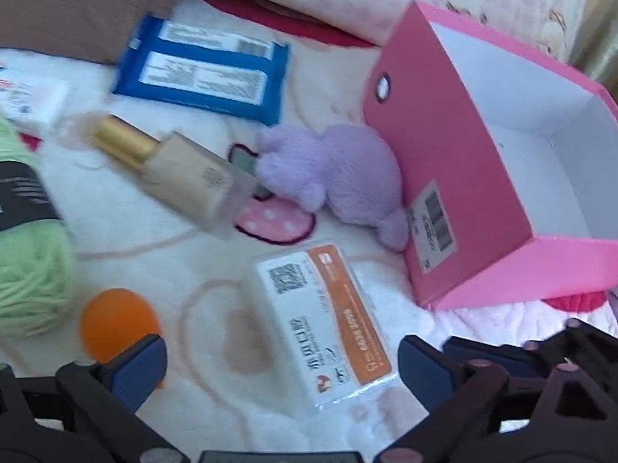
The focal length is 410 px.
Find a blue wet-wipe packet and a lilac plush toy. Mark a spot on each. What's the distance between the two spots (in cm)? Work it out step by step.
Blue wet-wipe packet: pixel (175, 63), depth ≈ 27.9 cm
Lilac plush toy: pixel (346, 167), depth ≈ 25.4 cm
Offset in the image plane ≈ 14.8 cm
Depth offset = 27.9 - 25.4 = 2.5 cm
Total distance = √(offset in the image plane² + depth offset²) = √(14.8² + 2.5²) = 15.0 cm
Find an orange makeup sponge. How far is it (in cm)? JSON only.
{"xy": [117, 318], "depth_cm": 18.2}
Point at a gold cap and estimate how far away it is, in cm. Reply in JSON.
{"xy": [129, 145], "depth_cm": 24.1}
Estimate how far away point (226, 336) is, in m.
0.22
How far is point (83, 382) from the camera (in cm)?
8.3
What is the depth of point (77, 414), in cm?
7.5
